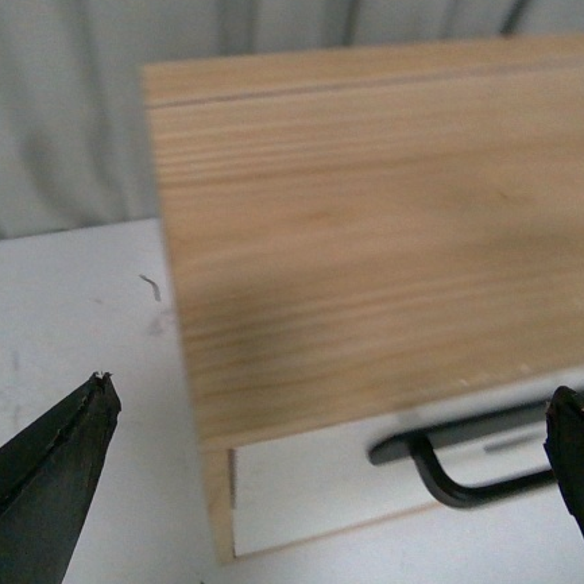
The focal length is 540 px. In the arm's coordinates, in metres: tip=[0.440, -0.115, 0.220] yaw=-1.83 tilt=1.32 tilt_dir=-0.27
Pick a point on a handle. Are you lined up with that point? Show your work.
Handle: at (413, 443)
Spot straight below the gripper: (283, 547)
Offset right in the picture ≈ 0.062 m
Offset up in the picture ≈ 0.058 m
Picture right, in the arm's axes = (cos(yaw), sin(yaw)) = (cos(-1.83), sin(-1.83)) = (-0.256, -0.967)
Picture up, in the arm's axes = (-sin(yaw), cos(yaw)) = (0.967, -0.256)
Move = offset right × picture right + offset up × picture up = 0.062 × (-0.256, -0.967) + 0.058 × (0.967, -0.256) = (0.040, -0.075) m
Goal = tip + move = (0.440, -0.115) + (0.040, -0.075) = (0.480, -0.190) m
Distance to move = √(0.040² + (-0.075)²) = 0.085 m
Lined up (within 0.02 m)? 0.085 ≥ 0.02, so no
